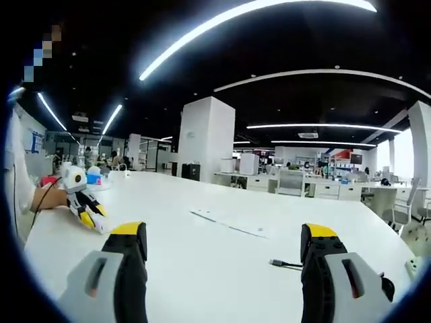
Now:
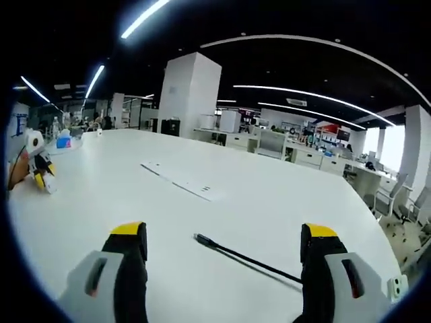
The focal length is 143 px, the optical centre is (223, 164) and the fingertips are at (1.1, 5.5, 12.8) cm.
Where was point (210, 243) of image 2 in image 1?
[283, 263]
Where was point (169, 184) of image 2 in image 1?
[224, 228]
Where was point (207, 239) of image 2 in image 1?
[280, 261]
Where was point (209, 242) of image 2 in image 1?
[282, 263]
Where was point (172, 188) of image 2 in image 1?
[227, 230]
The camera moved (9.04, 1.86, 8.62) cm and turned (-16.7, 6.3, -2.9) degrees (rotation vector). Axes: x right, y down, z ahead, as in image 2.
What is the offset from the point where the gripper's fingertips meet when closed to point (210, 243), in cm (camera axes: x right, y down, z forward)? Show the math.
Same point in image 1: (283, 263)
Lens distortion: too large to triangulate
Estimated depth ≈ 15.9 cm
Right of the camera ≈ -1.7 cm
Down from the camera ≈ 9.9 cm
From the fingertips = (right, down, depth) - fingertips = (-1.7, 9.9, 15.9) - (1.1, 5.5, 12.8) = (-2.8, 4.4, 3.1) cm
Is that point where the fingertips would close? no
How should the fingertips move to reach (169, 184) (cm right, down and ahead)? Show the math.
Same point in image 1: (224, 228)
Lens distortion: too large to triangulate
Estimated depth ≈ 31.5 cm
Right of the camera ≈ -12.7 cm
Down from the camera ≈ 4.8 cm
From the fingertips = (right, down, depth) - fingertips = (-12.7, 4.8, 31.5) - (1.1, 5.5, 12.8) = (-13.8, -0.7, 18.7) cm
Is that point where the fingertips would close? no
